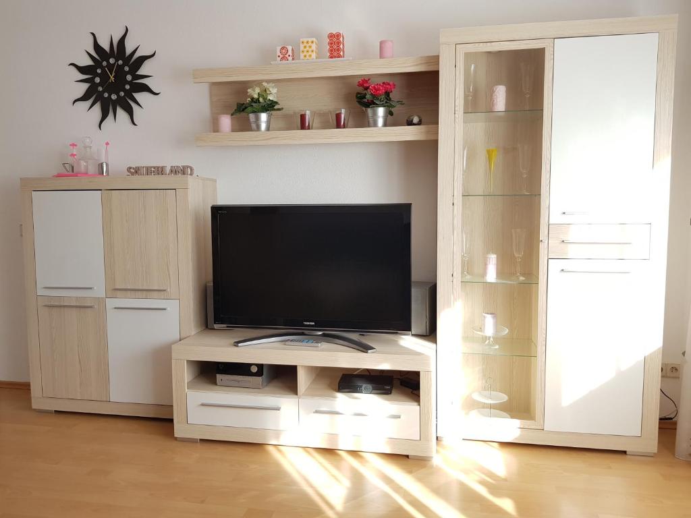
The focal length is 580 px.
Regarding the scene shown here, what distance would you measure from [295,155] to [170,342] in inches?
49.0

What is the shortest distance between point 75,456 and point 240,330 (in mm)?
1002

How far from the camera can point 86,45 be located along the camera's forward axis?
351 cm

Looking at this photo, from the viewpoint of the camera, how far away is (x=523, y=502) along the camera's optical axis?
7.64 ft

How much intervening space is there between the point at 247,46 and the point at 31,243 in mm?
1637

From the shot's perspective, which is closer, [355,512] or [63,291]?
[355,512]

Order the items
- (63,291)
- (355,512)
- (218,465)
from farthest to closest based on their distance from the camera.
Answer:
(63,291), (218,465), (355,512)

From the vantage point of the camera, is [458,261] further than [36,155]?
No

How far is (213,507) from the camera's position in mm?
2318

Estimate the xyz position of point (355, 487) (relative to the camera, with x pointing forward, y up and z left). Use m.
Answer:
(2.46, -0.97, -0.04)

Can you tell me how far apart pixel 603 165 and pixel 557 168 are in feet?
0.66

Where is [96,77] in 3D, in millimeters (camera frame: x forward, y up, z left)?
(3518, 1092, 1502)

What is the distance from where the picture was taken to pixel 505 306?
9.87 feet

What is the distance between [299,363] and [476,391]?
0.95 m

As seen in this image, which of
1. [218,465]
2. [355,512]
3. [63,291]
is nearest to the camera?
[355,512]

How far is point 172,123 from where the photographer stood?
3.44 metres

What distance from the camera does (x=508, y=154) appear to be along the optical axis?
114 inches

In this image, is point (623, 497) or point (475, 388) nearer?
point (623, 497)

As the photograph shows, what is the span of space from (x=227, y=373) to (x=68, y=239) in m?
1.17

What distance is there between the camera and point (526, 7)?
300 cm

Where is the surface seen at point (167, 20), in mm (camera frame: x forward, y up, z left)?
(3381, 1381, 1034)

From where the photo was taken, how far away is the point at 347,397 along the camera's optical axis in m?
2.81

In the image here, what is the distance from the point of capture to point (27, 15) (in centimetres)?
356
